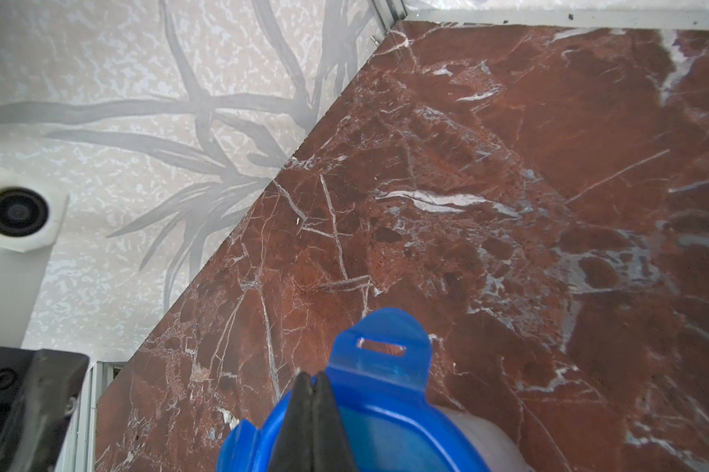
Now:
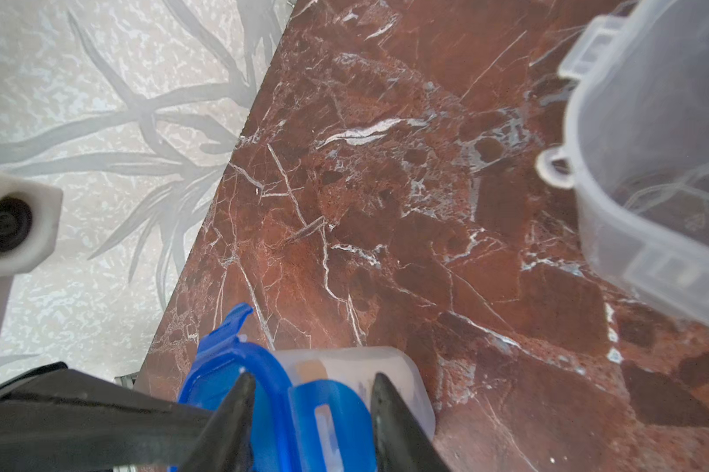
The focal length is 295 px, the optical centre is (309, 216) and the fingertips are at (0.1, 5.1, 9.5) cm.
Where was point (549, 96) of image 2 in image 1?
[693, 236]
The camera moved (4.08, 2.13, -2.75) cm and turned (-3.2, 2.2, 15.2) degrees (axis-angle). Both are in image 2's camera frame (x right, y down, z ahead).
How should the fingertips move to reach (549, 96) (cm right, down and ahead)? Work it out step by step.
In image 1: (693, 236)
Lens distortion: small
Without the rotation = (693, 236) rotated by (3.2, -2.2, -15.2) degrees = (657, 123)
Disparity in x = 657 - 549 = 108 px
Pixels from centre = 657 - 309 = 348 px
Depth = (focal length * move right - pixels from centre * move ahead) / disparity = (295 * 4.08 - 348 * (-2.75)) / 108 = (1203.6 - (-957)) / 108 = 2160.6 / 108 = 20.0 cm
Right of the camera: about 16.3 cm
Down from the camera: about -7.6 cm
Offset = (right, down, depth) - fingertips = (16.3, -7.6, 20.0) - (0.1, 5.1, 9.5) = (16.2, -12.7, 10.5) cm
Would closing now pinch that exact spot? no
